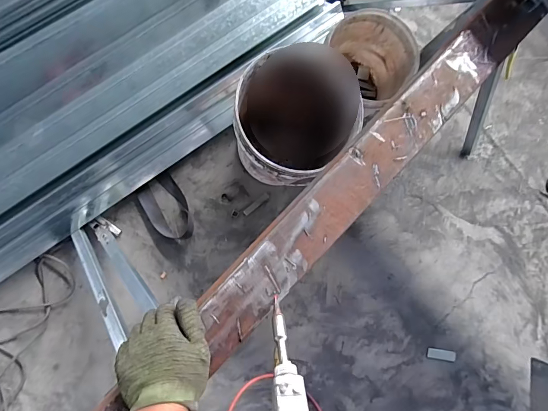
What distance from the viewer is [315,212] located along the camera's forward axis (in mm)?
501

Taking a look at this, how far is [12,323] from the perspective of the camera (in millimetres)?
1005

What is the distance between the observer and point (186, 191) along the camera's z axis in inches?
43.32

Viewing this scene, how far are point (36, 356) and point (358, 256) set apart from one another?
3.466 feet

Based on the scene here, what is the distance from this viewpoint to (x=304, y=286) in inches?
45.12

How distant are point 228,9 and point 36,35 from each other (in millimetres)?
557

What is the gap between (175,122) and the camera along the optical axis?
3.390ft

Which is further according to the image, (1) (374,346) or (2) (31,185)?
(1) (374,346)

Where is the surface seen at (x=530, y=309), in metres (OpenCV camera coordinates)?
(0.881, 0.359, 1.236)

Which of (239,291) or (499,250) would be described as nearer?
(239,291)

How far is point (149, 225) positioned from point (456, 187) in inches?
40.82

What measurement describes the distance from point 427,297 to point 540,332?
0.424 meters

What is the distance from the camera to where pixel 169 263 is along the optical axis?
109.0cm

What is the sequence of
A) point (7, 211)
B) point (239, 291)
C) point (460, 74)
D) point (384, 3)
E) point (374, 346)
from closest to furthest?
point (239, 291) → point (460, 74) → point (7, 211) → point (384, 3) → point (374, 346)

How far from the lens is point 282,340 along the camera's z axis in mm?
429

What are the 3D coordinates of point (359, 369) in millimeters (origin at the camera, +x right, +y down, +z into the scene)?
(280, 544, 1157)

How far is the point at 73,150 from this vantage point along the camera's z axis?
98.3 cm

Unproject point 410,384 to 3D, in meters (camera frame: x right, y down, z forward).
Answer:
(0.451, 0.594, 1.170)

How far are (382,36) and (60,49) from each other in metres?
0.934

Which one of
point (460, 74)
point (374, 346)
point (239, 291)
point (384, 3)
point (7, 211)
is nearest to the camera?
point (239, 291)

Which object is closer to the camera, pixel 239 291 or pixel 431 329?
pixel 239 291

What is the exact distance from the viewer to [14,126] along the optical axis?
949 mm

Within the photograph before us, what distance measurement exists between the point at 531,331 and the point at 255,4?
1.421m
